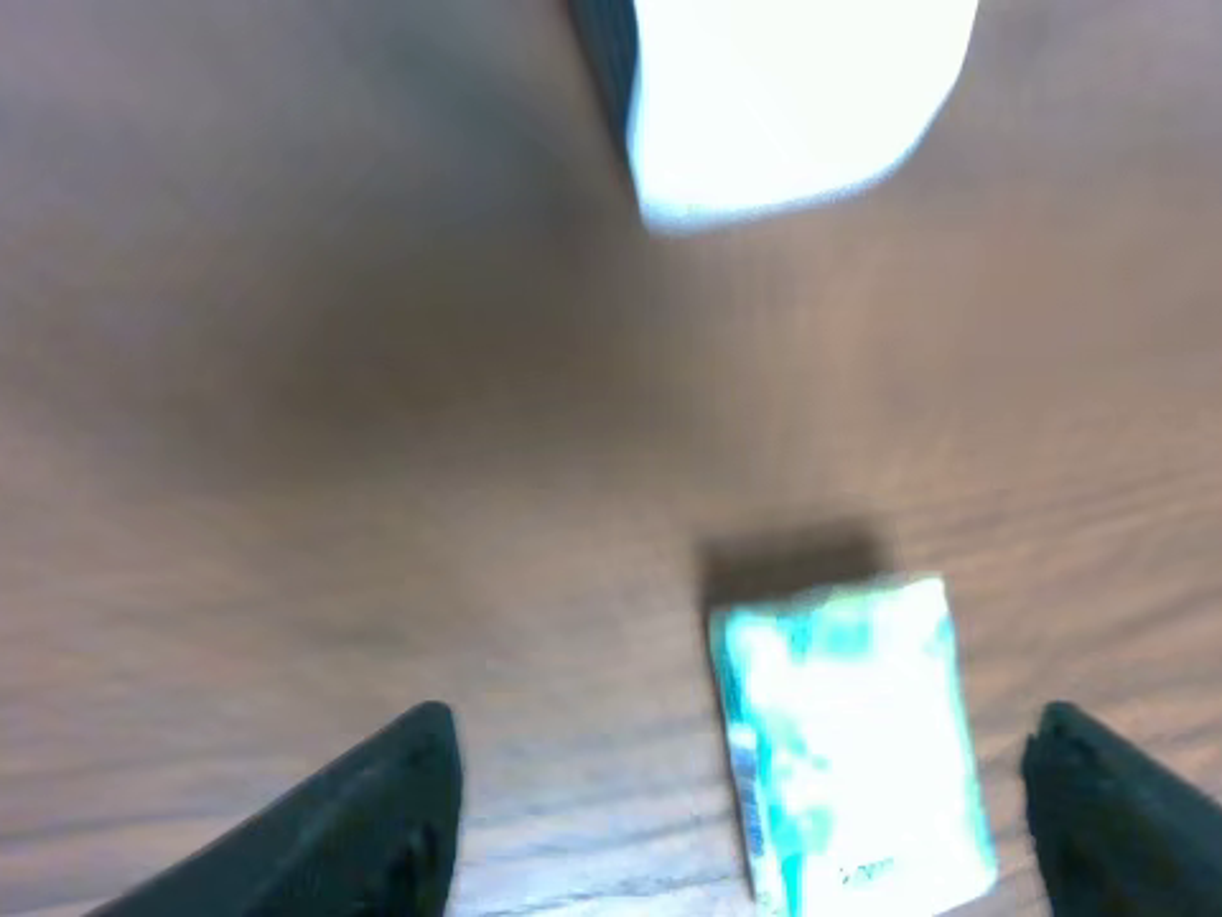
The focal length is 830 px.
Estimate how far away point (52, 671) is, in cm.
16.6
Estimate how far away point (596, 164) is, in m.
0.220
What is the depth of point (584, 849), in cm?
19.2
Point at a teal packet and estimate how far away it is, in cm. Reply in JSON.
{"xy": [836, 658], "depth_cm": 18.7}
